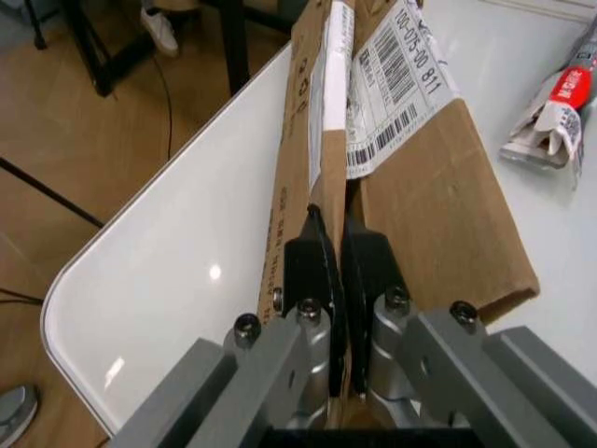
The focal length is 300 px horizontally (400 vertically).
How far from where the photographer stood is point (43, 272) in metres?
1.039

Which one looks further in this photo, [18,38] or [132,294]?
[18,38]

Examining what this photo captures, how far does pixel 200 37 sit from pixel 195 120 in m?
0.585

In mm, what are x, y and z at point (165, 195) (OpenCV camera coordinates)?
(-76, -12, 176)

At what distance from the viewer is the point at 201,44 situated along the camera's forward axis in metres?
1.737

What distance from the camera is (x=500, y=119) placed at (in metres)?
0.207

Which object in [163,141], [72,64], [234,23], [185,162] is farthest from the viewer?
[72,64]

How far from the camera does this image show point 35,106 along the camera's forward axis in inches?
56.61

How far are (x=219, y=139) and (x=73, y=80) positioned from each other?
1.805 metres

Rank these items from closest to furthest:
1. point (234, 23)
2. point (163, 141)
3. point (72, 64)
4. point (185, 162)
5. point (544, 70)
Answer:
point (185, 162) → point (544, 70) → point (234, 23) → point (163, 141) → point (72, 64)

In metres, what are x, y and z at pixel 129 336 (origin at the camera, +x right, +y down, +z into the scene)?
(-0.076, 0.038, 0.136)

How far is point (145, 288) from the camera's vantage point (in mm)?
148

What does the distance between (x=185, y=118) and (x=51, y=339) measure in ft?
4.662

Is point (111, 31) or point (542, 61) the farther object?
point (111, 31)

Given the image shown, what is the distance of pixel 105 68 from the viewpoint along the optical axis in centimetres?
145.7

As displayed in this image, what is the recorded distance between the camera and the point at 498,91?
0.221 meters

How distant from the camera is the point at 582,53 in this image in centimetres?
20.3

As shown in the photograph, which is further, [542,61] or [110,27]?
[110,27]

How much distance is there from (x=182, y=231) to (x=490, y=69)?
24.3 cm

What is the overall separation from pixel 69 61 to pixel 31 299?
1.115m

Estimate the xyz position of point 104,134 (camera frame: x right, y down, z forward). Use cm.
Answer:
(-86.6, -30.2, 136.2)

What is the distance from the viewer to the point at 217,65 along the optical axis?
1.638 metres

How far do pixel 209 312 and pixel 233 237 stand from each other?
33 millimetres
